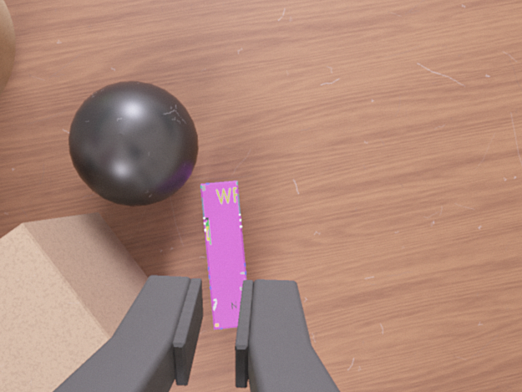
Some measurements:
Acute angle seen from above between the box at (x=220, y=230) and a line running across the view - 85°
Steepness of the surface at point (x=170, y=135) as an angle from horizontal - 42°
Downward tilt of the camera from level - 87°
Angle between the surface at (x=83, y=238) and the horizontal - 90°
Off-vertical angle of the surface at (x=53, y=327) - 90°
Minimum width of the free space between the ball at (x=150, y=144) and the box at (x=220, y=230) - 0.8 centimetres
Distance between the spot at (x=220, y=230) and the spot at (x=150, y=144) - 6.0 centimetres
